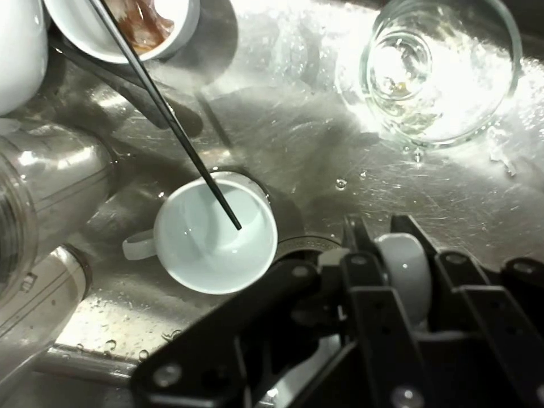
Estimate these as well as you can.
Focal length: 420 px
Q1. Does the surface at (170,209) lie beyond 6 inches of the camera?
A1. yes

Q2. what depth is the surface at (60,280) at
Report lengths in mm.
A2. 330 millimeters

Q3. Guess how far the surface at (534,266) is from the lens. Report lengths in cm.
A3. 11.4 centimeters

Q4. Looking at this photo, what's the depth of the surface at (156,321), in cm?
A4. 39.2 centimeters

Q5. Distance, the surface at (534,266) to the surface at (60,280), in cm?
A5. 32.2 centimeters

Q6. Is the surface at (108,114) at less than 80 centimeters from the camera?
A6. yes

